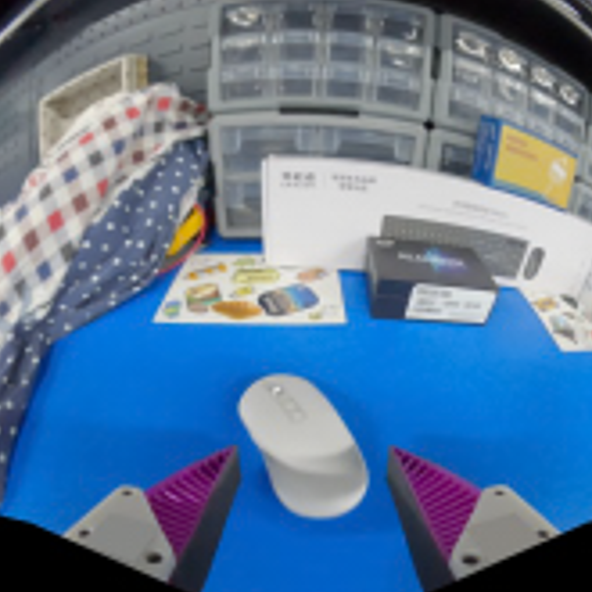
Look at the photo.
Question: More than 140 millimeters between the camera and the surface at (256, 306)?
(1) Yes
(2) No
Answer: (1)

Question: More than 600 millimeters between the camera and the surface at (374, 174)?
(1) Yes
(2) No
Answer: (2)

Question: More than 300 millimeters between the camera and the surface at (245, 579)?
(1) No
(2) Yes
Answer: (1)

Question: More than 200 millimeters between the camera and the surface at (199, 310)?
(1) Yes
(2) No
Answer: (1)

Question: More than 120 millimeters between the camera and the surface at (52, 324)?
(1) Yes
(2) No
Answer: (1)

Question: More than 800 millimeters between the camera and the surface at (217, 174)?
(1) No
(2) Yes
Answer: (1)

